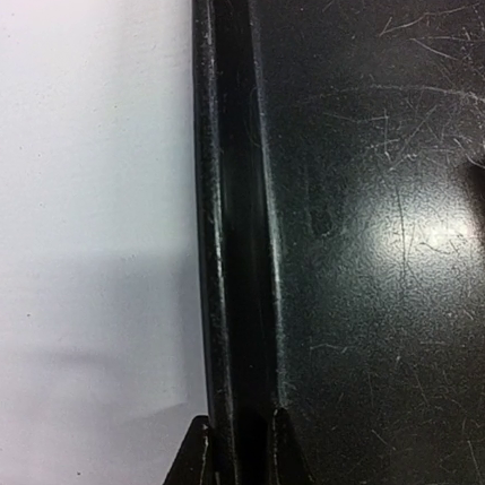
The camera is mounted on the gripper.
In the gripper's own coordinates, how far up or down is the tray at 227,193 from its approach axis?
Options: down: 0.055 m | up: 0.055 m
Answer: up: 0.055 m
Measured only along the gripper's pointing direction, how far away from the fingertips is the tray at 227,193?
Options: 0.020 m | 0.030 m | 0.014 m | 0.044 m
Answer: 0.030 m
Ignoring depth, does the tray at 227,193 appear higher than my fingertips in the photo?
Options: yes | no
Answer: yes
